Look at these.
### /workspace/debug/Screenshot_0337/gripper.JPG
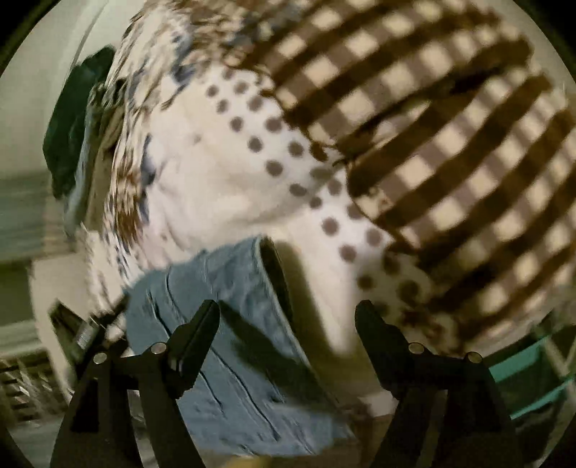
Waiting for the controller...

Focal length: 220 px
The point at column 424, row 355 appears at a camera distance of 6.1 cm.
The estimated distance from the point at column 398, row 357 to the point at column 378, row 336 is 1.6 cm.
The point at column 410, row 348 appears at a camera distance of 6.7 cm.
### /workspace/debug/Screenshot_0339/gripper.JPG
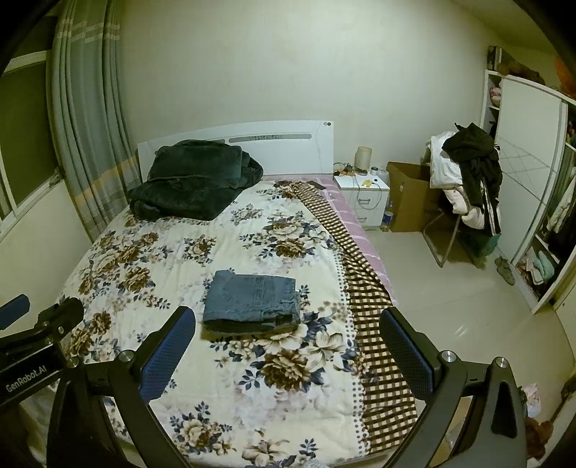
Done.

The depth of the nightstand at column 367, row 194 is 169.8 cm.
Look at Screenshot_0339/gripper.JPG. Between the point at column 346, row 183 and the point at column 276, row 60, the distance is 117.7 cm.
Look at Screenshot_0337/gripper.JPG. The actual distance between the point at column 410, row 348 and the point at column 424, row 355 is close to 0.7 cm.
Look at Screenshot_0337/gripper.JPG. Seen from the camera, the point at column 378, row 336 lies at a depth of 7.9 cm.
